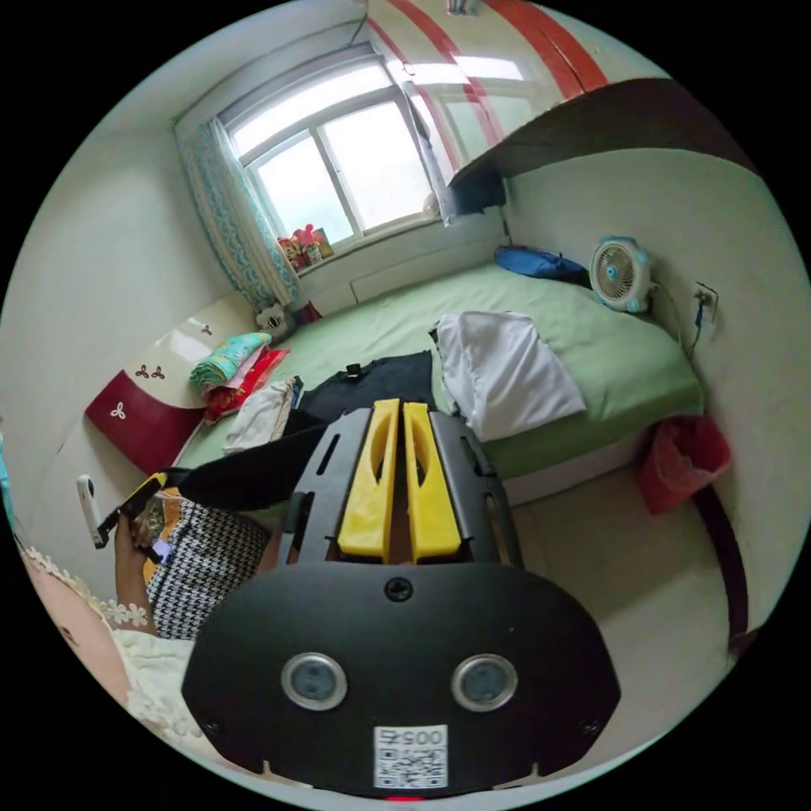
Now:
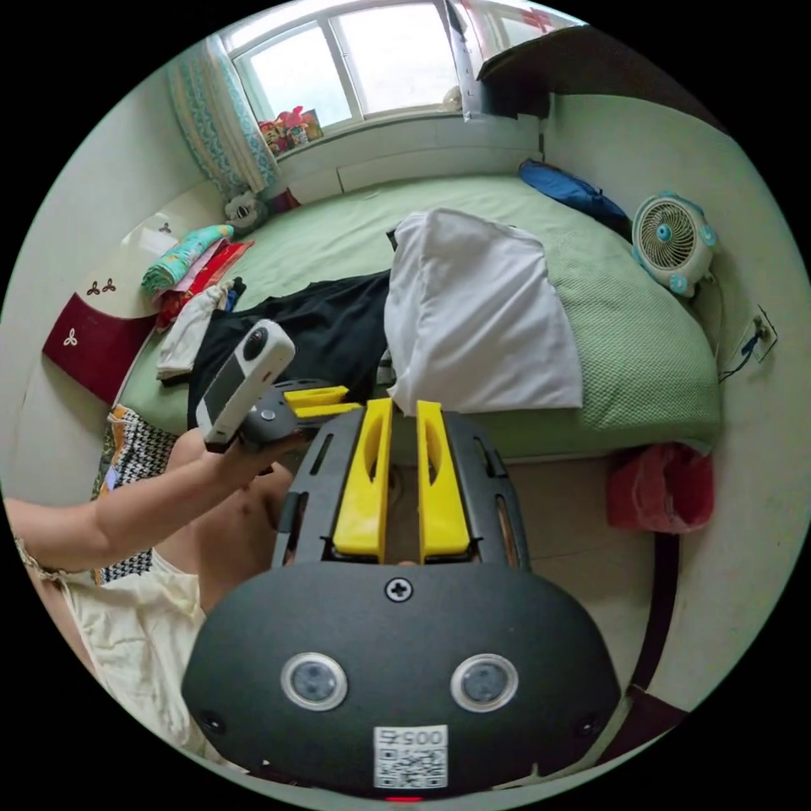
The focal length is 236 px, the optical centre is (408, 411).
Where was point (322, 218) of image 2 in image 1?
[350, 326]
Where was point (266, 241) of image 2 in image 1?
[304, 348]
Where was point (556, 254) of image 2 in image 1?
[541, 321]
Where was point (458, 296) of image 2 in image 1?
[491, 364]
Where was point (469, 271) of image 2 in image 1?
[492, 348]
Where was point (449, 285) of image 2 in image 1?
[483, 358]
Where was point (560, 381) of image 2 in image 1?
[567, 397]
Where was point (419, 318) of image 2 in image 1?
[473, 380]
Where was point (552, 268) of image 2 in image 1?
[541, 331]
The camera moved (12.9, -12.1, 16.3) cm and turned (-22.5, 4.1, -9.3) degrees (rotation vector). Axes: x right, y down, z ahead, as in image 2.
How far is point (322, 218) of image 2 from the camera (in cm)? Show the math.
In image 1: (350, 326)
Lens distortion: too large to triangulate
Depth ≈ 102.1 cm
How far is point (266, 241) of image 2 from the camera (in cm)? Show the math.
In image 1: (304, 348)
Lens distortion: too large to triangulate
Depth ≈ 107.9 cm
